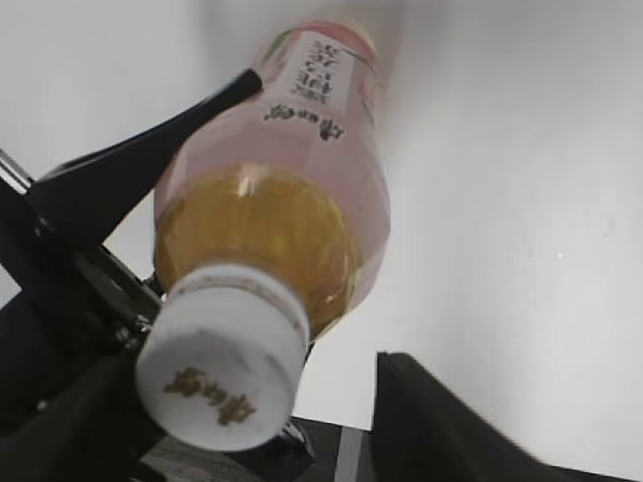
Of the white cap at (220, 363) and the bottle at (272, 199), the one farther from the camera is the bottle.
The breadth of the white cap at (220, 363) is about 2.6 cm.
